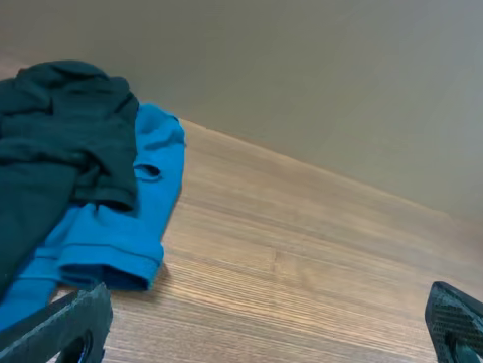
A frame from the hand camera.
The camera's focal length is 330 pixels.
Tell the distance of the fingers tips to the black garment seen at 43,147. Use inches. Number only.
12.8
The bright blue soft T-shirt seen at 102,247: how far in front of the fingers, along the direction the hand points in inches? Number only.
5.7
What lateral correction lines the TCP up with the bright blue soft T-shirt in inches? Number only. Positive means right.
-5.5
